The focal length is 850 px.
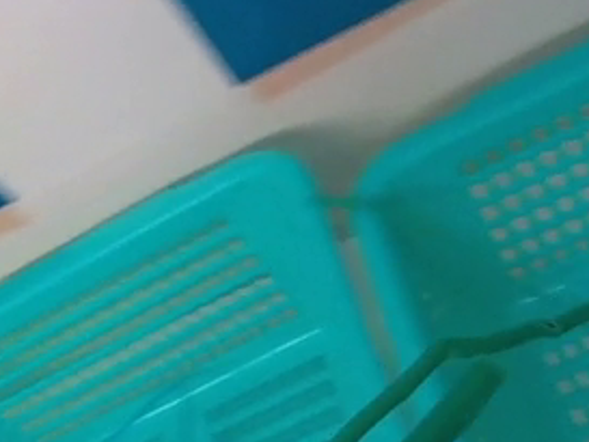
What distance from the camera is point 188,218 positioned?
1.279 feet

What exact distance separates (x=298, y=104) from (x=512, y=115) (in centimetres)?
10.4

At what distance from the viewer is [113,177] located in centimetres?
40.9

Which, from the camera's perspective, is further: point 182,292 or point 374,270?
point 182,292

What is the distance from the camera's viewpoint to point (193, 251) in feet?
1.319

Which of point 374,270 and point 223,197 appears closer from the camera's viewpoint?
point 374,270

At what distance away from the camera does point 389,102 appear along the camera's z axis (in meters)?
0.408

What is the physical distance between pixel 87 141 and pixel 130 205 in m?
0.047

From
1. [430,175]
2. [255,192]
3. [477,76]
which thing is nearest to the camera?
[430,175]

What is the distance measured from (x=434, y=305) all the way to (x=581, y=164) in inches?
3.54

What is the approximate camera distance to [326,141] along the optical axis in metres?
0.419

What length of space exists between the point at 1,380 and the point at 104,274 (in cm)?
8.7

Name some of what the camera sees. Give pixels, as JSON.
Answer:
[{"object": "green cable", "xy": [439, 425]}]

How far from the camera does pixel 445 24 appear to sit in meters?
0.380

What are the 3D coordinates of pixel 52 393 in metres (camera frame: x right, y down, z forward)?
(-0.127, 0.091, 0.444)

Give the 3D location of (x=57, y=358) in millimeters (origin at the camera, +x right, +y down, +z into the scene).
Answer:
(-121, 71, 430)

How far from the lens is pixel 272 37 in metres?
0.367

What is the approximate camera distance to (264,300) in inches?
16.76
